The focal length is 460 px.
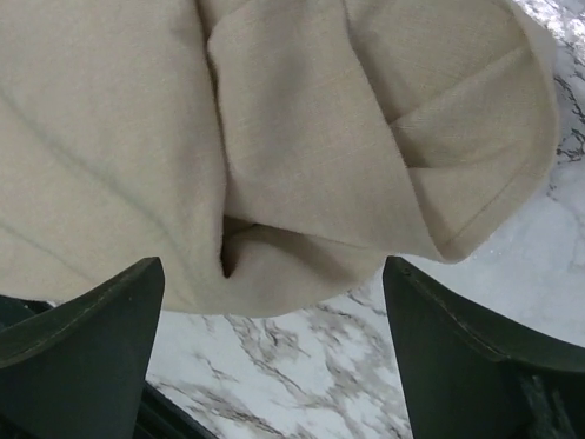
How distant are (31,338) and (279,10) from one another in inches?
6.42

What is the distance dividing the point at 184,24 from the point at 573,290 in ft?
0.704

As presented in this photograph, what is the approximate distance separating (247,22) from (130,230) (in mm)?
136

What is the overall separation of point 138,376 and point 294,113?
0.386 ft

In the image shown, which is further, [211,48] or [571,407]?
[211,48]

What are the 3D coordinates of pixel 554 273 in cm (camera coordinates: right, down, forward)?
(12.2, 2.5, 21.5)

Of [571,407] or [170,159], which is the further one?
[170,159]

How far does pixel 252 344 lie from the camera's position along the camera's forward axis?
0.978 ft

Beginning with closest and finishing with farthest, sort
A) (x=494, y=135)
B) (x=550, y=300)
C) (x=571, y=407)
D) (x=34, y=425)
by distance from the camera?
(x=571, y=407) < (x=34, y=425) < (x=494, y=135) < (x=550, y=300)

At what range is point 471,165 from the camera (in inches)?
7.91

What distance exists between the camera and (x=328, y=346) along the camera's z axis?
10.95 inches

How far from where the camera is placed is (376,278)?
0.810ft

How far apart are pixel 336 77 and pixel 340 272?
96mm

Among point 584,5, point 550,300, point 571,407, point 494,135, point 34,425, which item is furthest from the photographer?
point 550,300

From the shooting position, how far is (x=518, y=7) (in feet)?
0.570

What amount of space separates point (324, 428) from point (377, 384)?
0.060 meters

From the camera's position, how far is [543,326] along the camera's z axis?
0.228 metres

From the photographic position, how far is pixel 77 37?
0.232 metres

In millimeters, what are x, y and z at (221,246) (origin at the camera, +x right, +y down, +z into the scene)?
(-32, 12, 208)

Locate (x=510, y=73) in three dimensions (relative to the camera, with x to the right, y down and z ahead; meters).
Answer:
(0.088, -0.059, 0.184)

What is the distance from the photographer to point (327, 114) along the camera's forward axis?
0.633ft

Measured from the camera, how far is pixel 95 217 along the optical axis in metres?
0.273
